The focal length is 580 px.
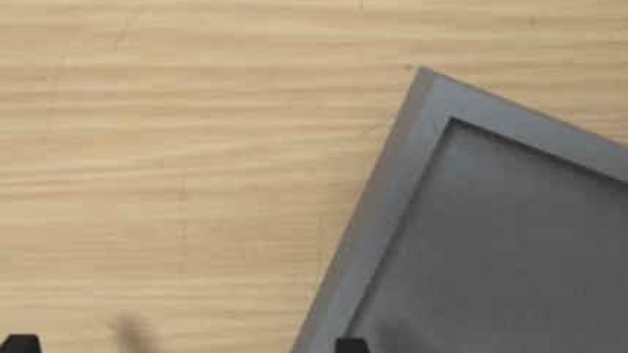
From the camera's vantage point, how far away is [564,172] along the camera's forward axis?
0.17 metres

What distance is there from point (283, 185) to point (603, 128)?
90 mm

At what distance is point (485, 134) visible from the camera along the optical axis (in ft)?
0.52

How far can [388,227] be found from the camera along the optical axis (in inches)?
5.97

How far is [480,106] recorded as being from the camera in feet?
0.47

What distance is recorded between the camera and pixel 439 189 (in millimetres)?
164

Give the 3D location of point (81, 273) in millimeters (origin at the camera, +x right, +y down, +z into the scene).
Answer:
(-70, 29, 169)

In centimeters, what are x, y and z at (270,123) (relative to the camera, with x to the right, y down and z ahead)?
(-1.2, -1.4, 15.8)

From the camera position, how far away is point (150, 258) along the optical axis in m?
0.17

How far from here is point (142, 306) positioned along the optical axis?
0.17 meters

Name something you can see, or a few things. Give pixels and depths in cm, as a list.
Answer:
- tray [536, 292]: 17.8 cm

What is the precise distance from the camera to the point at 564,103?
16.1 cm
